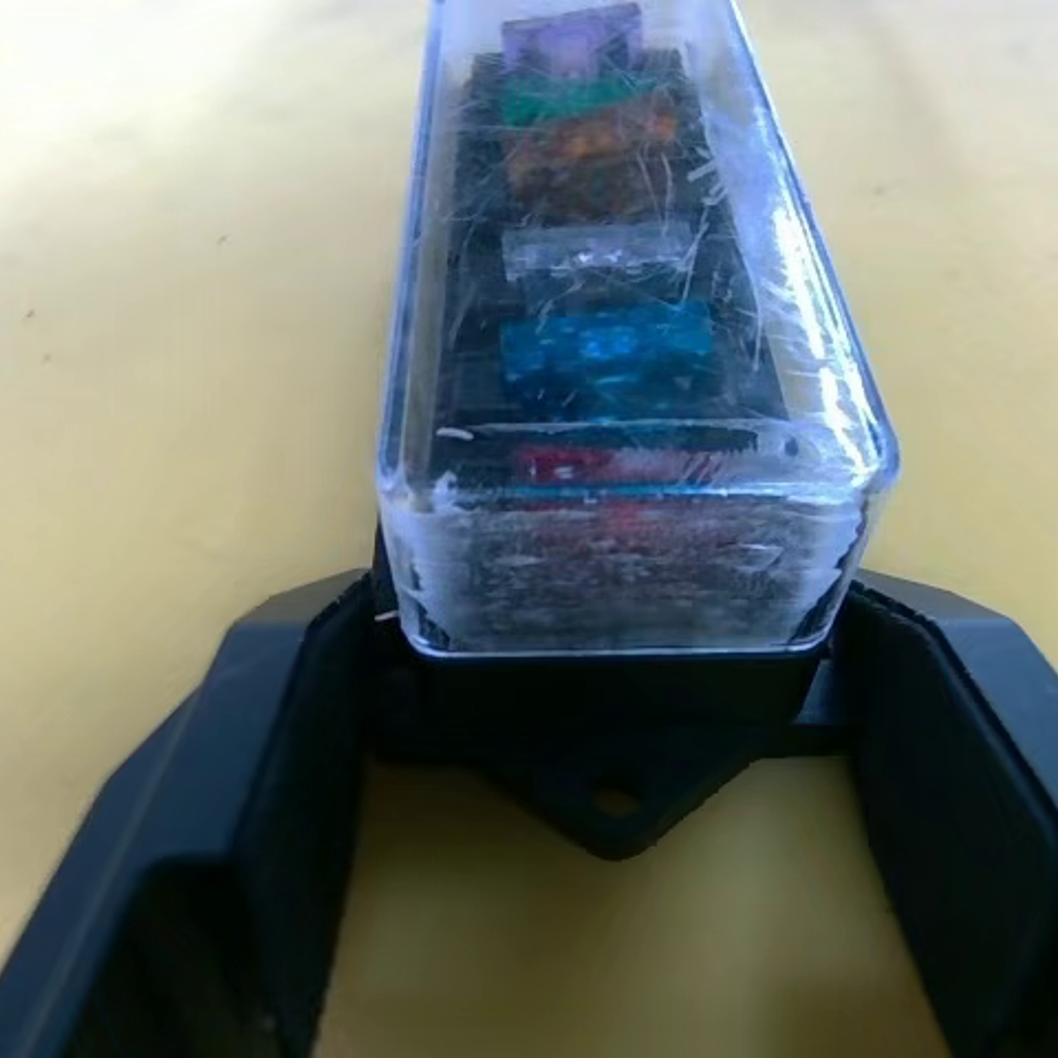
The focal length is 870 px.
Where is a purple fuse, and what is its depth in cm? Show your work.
Position in the image: (587, 42)
Edges: (506, 55), (641, 35)
Apparent size = √((641 - 506)² + (55 - 35)²) = 136 px
Actual size ≈ 1.8 cm
Distance = focal length × actual size / apparent size = 870 × 1.8 / 136 = 11.5 cm
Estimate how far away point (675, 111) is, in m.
0.101
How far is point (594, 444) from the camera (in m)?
0.068
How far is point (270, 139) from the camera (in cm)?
18.5
